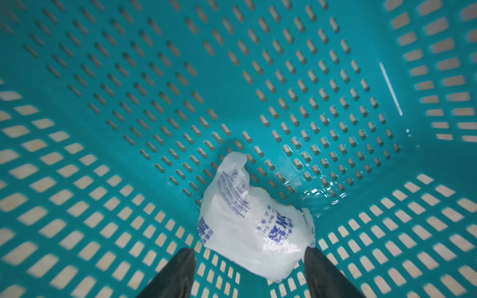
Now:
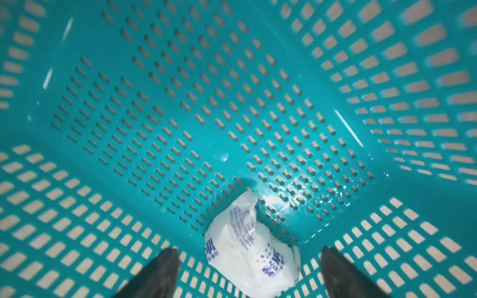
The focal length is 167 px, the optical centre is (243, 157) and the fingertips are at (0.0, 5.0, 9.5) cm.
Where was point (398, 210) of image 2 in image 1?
[428, 186]
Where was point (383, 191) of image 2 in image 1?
[410, 165]
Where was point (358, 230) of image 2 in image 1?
[378, 209]
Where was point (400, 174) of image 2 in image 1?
[434, 145]
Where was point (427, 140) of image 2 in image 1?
out of view
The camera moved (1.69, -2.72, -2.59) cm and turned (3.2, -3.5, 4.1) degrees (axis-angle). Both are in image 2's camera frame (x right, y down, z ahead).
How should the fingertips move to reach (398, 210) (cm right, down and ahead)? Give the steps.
Match in image 1: (428, 186)
Lens distortion: small
Corrected for the turn = (428, 186) rotated by (-3.2, 3.5, -4.1) degrees = (457, 183)
Disparity in x = 457 - 398 = 59 px
Pixels from centre = 457 - 243 = 214 px
Depth = (focal length · move right - pixels from centre · move ahead) / disparity = (167 · 1.69 - 214 · (-2.59)) / 59 = (282.23 - (-554.26)) / 59 = 836.49 / 59 = 14.2 cm
Right of the camera ≈ 13.2 cm
Down from the camera ≈ 4.2 cm
From the fingertips = (right, down, depth) - fingertips = (13.2, 4.2, 14.2) - (0.0, 5.0, 9.5) = (13.2, -0.8, 4.7) cm
Between the fingers? no
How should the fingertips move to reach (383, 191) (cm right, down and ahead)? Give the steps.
Match in image 1: (410, 165)
Lens distortion: small
Corrected for the turn = (410, 165) rotated by (-3.2, 3.5, -4.1) degrees = (433, 162)
Disparity in x = 433 - 383 = 50 px
Pixels from centre = 433 - 243 = 190 px
Depth = (focal length · move right - pixels from centre · move ahead) / disparity = (167 · 1.69 - 190 · (-2.59)) / 50 = (282.23 - (-492.1)) / 50 = 774.33 / 50 = 15.5 cm
Right of the camera ≈ 13.0 cm
Down from the camera ≈ 2.9 cm
From the fingertips = (right, down, depth) - fingertips = (13.0, 2.9, 15.5) - (0.0, 5.0, 9.5) = (13.0, -2.1, 6.0) cm
Between the fingers? no
